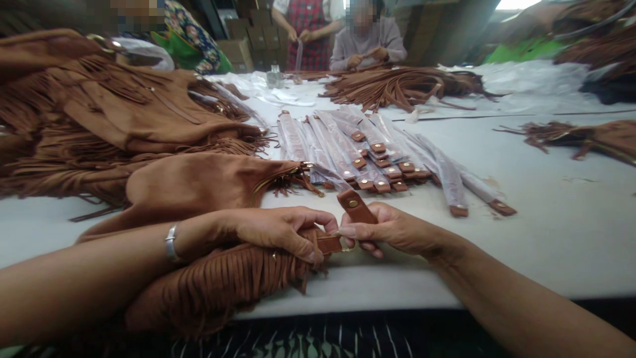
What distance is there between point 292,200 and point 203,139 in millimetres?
258

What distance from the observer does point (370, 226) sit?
0.170 m

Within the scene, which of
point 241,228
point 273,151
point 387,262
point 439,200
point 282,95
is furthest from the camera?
point 282,95

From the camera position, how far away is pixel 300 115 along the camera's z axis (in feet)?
2.038

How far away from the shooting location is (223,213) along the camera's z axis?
0.560ft

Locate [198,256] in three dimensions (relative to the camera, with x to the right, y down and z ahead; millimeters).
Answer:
(-120, 109, 167)

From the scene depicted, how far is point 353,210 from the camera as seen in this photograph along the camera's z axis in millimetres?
178

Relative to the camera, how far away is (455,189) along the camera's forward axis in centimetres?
28.7

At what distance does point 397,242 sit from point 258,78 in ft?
4.474

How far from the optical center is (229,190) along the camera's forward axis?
0.269m

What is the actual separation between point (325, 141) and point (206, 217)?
0.312 meters

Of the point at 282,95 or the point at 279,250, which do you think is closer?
the point at 279,250

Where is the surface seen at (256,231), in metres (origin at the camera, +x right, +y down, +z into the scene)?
(-0.054, 0.070, 0.158)

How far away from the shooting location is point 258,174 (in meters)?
0.276

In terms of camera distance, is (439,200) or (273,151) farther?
(273,151)

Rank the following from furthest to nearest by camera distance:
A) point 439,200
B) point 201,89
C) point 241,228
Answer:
point 201,89
point 439,200
point 241,228

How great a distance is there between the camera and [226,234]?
0.170 metres

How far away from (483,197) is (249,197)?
0.432m

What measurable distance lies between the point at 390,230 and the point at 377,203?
0.142ft

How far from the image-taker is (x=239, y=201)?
263 mm

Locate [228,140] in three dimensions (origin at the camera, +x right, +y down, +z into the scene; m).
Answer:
(-0.185, -0.117, 0.354)

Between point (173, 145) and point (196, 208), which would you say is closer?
point (196, 208)

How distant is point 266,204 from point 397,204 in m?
0.245
